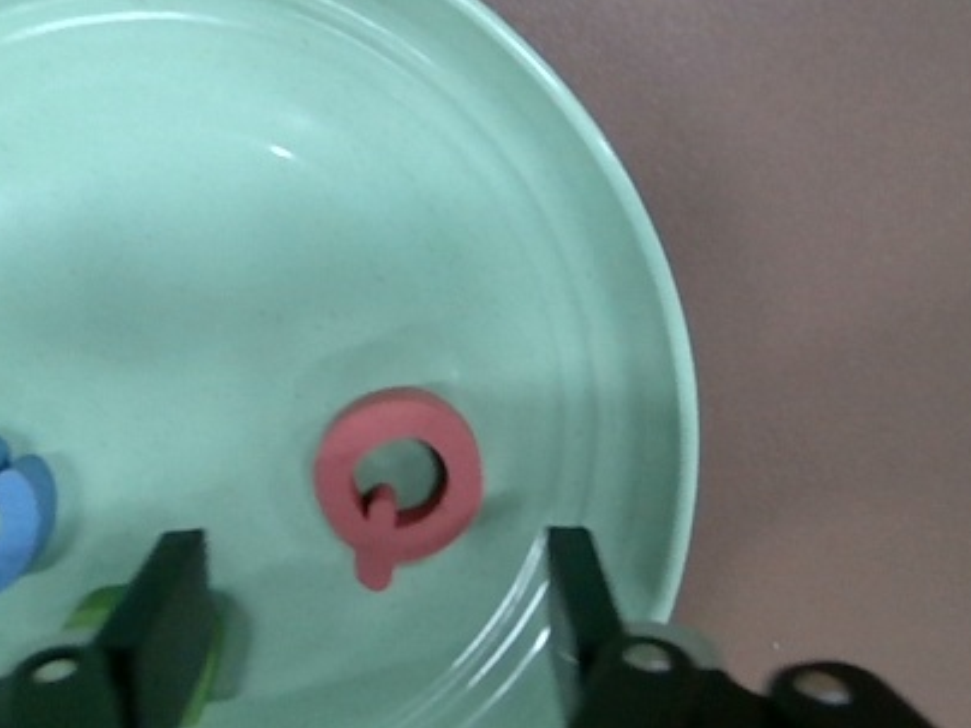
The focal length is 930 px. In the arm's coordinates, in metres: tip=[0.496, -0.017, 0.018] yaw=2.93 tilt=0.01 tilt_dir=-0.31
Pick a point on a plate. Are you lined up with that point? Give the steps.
Plate: pixel (193, 133)
Going straight down, the gripper lands at: (379, 533)
Offset right in the image ~ -0.034 m
Offset up in the image ~ 0.077 m
Image right, in the arm's axes = (cos(yaw), sin(yaw)) = (cos(2.93), sin(2.93)) = (-0.978, 0.210)
Image up, in the arm's axes = (-sin(yaw), cos(yaw)) = (-0.210, -0.978)
Move = offset right * image right + offset up * image up = -0.034 * (-0.978, 0.210) + 0.077 * (-0.210, -0.978) = (0.017, -0.082) m
Goal = tip + move = (0.496, -0.017) + (0.017, -0.082) = (0.513, -0.099) m
Length of the move = sqrt(0.017**2 + (-0.082)**2) = 0.084 m
Lined up (within 0.02 m)? 0.084 >= 0.02, so no
